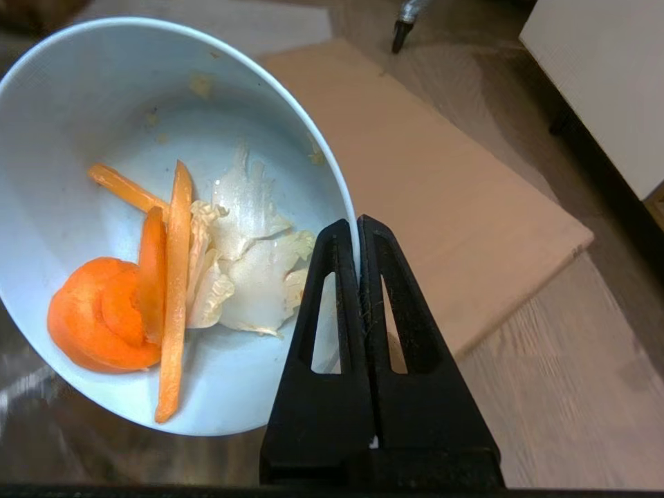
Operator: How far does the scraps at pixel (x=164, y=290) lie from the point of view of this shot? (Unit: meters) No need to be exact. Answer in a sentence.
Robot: The scraps at pixel (x=164, y=290) has a depth from the camera of 0.15 meters.
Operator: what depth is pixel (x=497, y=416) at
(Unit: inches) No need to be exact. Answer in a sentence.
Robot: Pixel (x=497, y=416) is at a depth of 25 inches.
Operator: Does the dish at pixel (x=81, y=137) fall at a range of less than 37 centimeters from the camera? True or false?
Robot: True
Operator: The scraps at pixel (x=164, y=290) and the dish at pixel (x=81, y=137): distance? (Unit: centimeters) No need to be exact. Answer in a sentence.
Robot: Measured point to point, the scraps at pixel (x=164, y=290) and the dish at pixel (x=81, y=137) are 6 centimeters apart.
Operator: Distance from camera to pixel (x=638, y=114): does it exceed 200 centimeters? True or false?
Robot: False
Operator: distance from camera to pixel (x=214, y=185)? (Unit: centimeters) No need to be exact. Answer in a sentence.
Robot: Along the camera's viewing axis, pixel (x=214, y=185) is 16 centimeters out.
